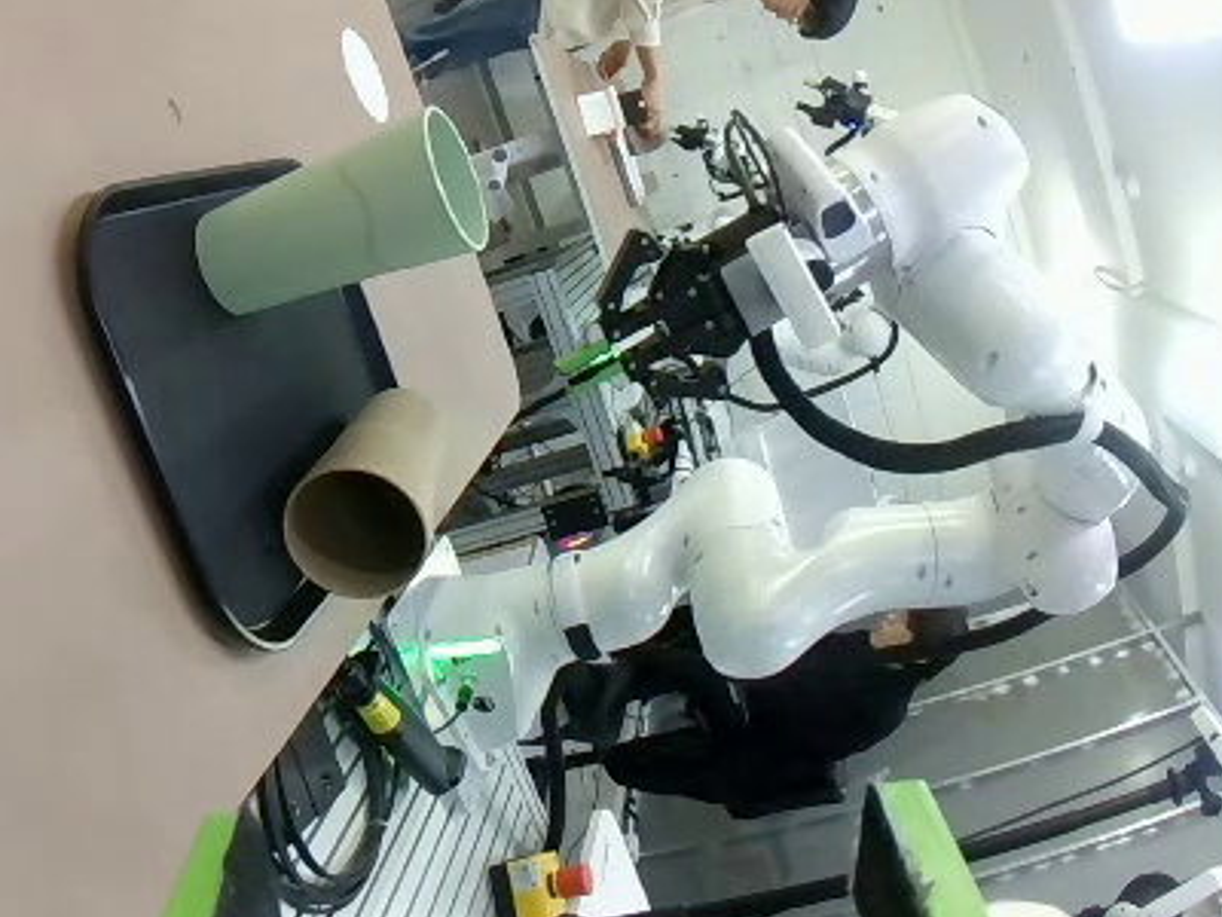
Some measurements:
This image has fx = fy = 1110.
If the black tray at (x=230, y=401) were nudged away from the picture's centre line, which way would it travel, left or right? Left
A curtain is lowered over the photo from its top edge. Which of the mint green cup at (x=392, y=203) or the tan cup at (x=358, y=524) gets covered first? The mint green cup
